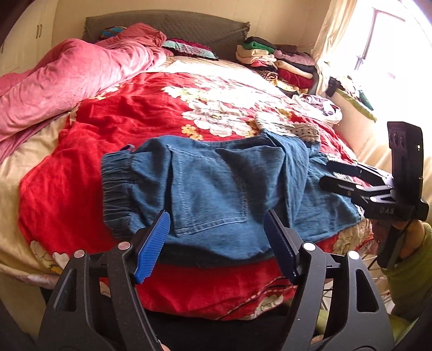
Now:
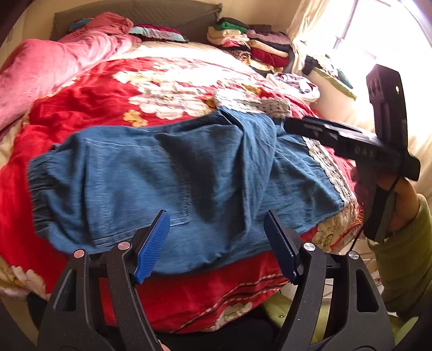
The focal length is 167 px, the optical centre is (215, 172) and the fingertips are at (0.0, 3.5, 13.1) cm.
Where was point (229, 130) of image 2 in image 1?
[276, 150]
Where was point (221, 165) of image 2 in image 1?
[271, 179]
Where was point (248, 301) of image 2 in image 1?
[281, 294]
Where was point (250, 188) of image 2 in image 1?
[291, 198]
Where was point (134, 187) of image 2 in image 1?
[206, 190]
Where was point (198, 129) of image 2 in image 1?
[252, 148]
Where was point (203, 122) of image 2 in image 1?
[253, 143]
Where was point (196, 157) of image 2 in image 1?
[253, 170]
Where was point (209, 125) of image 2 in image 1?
[260, 146]
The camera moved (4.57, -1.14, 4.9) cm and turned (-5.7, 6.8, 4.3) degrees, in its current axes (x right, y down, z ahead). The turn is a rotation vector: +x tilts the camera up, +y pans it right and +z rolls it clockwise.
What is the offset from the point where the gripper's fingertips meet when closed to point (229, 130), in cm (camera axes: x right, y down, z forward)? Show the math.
In image 1: (276, 150)
Lens distortion: too large to triangulate
Depth ≈ 21.2 cm
Right of the camera ≈ 1.7 cm
Down from the camera ≈ -5.5 cm
Offset = (right, down, depth) - fingertips = (1.7, -5.5, 21.2) - (0.0, 3.5, 13.1) = (1.7, -9.0, 8.1) cm
Would closing now pinch that exact spot? no
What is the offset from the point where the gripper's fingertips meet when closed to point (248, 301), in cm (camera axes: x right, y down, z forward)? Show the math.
In image 1: (281, 294)
Lens distortion: significant, but it mostly cancels in the depth
With the camera's turn undone = (281, 294) rotated by (5.7, -6.8, -4.3) degrees = (263, 262)
Shift in y = 262 - 301 = -39 px
Pixels from centre = 262 - 172 = 90 px
Depth = (focal length × move down - pixels from centre × move ahead) / shift = (167 × (-1.14) - 90 × 4.9) / (-39) = (-190.38 - 441) / (-39) = -631.38 / (-39) = 16.2 cm
Right of the camera ≈ 4.2 cm
Down from the camera ≈ 16.5 cm
Offset = (right, down, depth) - fingertips = (4.2, 16.5, 16.2) - (0.0, 3.5, 13.1) = (4.2, 13.0, 3.1) cm
Would closing now pinch that exact spot? no
